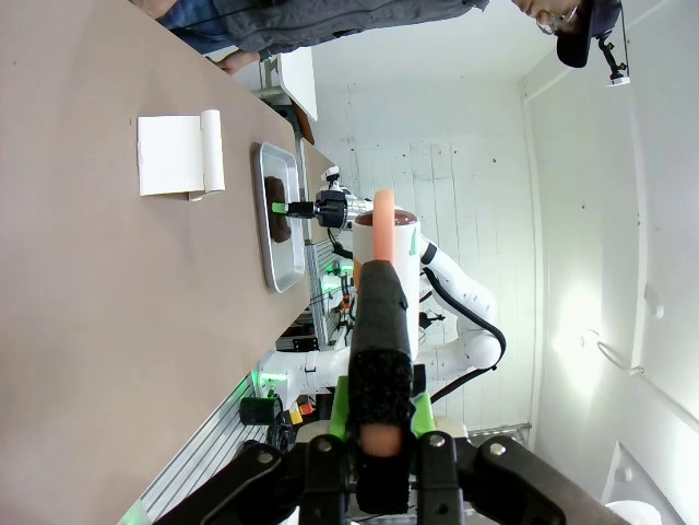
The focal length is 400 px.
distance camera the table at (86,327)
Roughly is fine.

0.3 m.

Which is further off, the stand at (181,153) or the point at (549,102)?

The point at (549,102).

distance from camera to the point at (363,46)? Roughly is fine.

2.9 m.

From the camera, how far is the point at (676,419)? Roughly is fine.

1.6 m.

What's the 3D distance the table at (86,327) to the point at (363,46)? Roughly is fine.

3.2 m.

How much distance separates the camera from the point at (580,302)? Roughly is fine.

2.9 m.

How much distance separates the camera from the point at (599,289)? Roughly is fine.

2.6 m.

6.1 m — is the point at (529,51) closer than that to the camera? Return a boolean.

True

